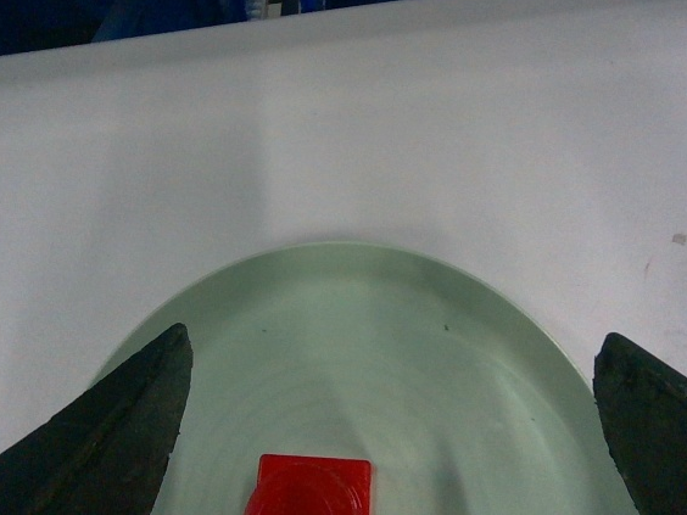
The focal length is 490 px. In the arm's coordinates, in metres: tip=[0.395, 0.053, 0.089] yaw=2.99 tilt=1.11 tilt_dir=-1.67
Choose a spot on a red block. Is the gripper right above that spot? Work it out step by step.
Red block: pixel (312, 486)
Spot straight below the gripper: (401, 425)
Offset right in the image ≈ -0.022 m
Offset up in the image ≈ -0.023 m
Image right, in the arm's axes = (cos(yaw), sin(yaw)) = (cos(2.99), sin(2.99)) = (-0.989, 0.151)
Image up, in the arm's axes = (-sin(yaw), cos(yaw)) = (-0.151, -0.989)
Move = offset right × image right + offset up × image up = -0.022 × (-0.989, 0.151) + (-0.023) × (-0.151, -0.989) = (0.025, 0.019) m
New position = tip + move = (0.395, 0.053) + (0.025, 0.019) = (0.420, 0.072) m
Length of the move = √(0.025² + 0.019²) = 0.031 m
Lined up (within 0.02 m)? 0.031 ≥ 0.02, so no
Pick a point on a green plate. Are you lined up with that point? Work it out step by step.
Green plate: pixel (376, 322)
Spot straight below the gripper: (401, 425)
Offset right in the image ≈ -0.008 m
Offset up in the image ≈ 0.036 m
Image right, in the arm's axes = (cos(yaw), sin(yaw)) = (cos(2.99), sin(2.99)) = (-0.989, 0.151)
Image up, in the arm's axes = (-sin(yaw), cos(yaw)) = (-0.151, -0.989)
Move = offset right × image right + offset up × image up = -0.008 × (-0.989, 0.151) + 0.036 × (-0.151, -0.989) = (0.002, -0.037) m
New position = tip + move = (0.395, 0.053) + (0.002, -0.037) = (0.397, 0.016) m
Length of the move = √(0.002² + (-0.037)²) = 0.037 m
Lined up (within 0.02 m)? 0.037 ≥ 0.02, so no
